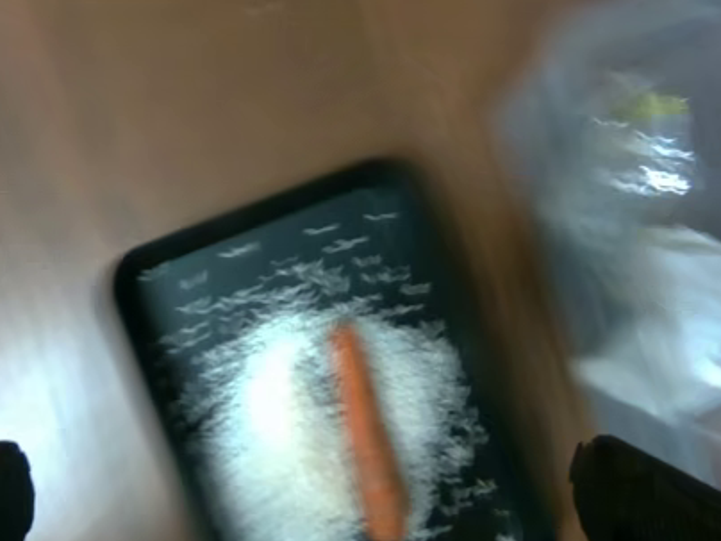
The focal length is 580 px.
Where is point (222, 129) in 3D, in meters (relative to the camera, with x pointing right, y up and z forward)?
(-0.087, 0.089, 0.357)

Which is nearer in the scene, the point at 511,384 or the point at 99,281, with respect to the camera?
the point at 99,281

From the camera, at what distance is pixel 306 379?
355 mm

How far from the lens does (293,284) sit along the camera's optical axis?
0.356m

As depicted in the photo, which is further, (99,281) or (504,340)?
(504,340)

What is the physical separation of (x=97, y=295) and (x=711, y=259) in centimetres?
36.7

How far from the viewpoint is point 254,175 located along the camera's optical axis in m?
0.359

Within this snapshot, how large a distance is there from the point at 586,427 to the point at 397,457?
0.127m

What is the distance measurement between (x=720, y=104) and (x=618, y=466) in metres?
0.338

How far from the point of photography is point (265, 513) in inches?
13.72

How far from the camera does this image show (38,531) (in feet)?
1.075

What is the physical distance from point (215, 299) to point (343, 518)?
0.156 m

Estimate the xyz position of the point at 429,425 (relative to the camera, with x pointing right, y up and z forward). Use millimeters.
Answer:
(42, -97, 369)

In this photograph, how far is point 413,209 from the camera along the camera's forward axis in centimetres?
37.1

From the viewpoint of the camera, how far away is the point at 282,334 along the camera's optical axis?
354mm

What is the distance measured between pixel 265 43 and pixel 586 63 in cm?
19.5

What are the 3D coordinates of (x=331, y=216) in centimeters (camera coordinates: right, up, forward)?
(-1.9, 3.4, 36.3)

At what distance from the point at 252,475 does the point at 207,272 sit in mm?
127

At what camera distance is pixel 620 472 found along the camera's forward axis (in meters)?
0.089

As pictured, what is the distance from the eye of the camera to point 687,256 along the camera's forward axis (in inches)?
14.31

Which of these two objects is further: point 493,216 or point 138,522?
point 493,216
